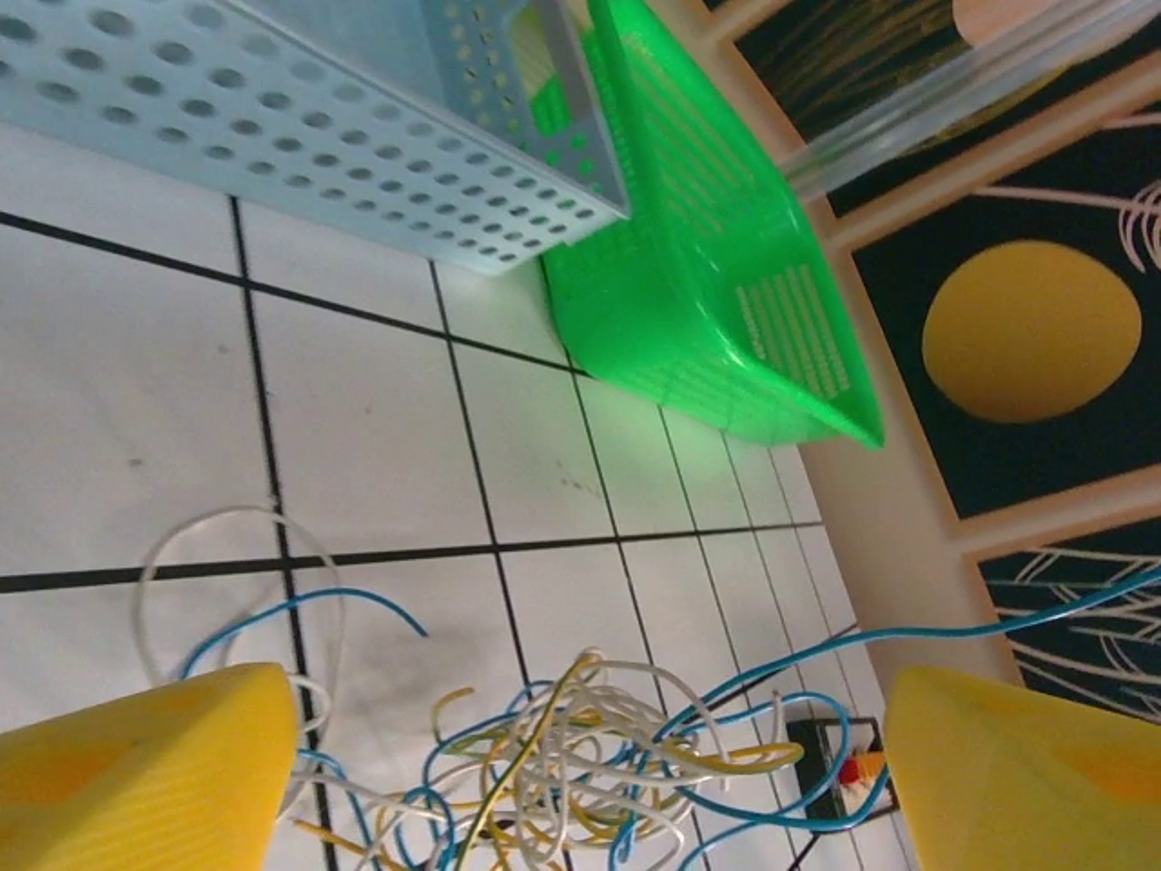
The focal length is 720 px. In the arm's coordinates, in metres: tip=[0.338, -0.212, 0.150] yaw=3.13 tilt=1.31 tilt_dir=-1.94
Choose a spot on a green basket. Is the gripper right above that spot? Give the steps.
Green basket: pixel (699, 303)
Where the gripper would land: (91, 822)
Gap right in the picture ≈ 0.133 m
Gap up in the picture ≈ 0.224 m
Picture right, in the arm's axes = (cos(yaw), sin(yaw)) = (cos(3.13), sin(3.13)) = (-1.000, 0.012)
Picture up, in the arm's axes = (-sin(yaw), cos(yaw)) = (-0.012, -1.000)
Move = gap right × picture right + gap up × picture up = 0.133 × (-1.000, 0.012) + 0.224 × (-0.012, -1.000) = (-0.136, -0.222) m
Goal = tip + move = (0.338, -0.212) + (-0.136, -0.222) = (0.202, -0.434) m
Length of the move = √((-0.136)² + (-0.222)²) = 0.260 m
Lined up (within 0.02 m)? 0.260 ≥ 0.02, so no
